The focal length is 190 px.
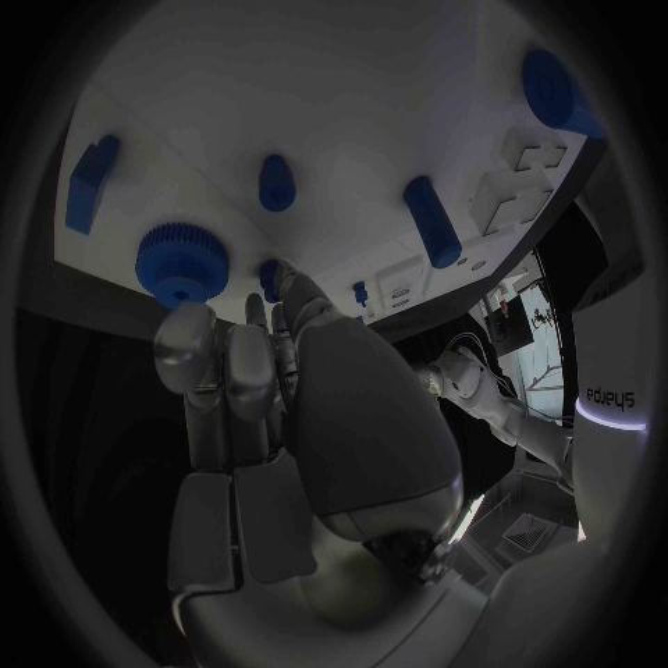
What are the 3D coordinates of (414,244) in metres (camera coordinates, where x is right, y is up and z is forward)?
(0.078, 0.065, 0.154)

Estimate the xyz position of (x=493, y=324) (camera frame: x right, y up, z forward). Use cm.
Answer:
(142.5, 5.9, 125.2)

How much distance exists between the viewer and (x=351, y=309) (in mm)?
264

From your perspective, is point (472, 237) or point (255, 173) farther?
point (472, 237)

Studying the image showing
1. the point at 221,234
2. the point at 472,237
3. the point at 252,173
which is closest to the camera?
the point at 252,173

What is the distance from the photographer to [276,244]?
10.5 cm

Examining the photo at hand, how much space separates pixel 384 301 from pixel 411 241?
101 millimetres

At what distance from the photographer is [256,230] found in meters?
0.093

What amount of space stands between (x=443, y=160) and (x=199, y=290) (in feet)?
0.498

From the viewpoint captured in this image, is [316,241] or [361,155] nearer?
[361,155]

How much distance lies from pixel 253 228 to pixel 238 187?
2.8 cm

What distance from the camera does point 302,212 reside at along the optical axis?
8.8 cm

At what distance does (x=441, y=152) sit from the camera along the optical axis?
68 millimetres

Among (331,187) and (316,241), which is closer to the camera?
(331,187)

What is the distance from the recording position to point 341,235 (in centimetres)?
11.3

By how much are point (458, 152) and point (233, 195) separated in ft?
0.371

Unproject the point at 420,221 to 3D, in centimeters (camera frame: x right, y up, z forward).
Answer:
(4.6, 4.4, 8.0)

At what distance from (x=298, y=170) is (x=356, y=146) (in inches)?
1.02

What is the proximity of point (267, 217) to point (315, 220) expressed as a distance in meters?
0.026

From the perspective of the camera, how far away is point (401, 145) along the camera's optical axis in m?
0.064

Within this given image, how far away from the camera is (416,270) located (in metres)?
0.188

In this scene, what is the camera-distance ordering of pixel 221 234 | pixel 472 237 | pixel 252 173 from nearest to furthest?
1. pixel 252 173
2. pixel 221 234
3. pixel 472 237

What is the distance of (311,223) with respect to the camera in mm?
97
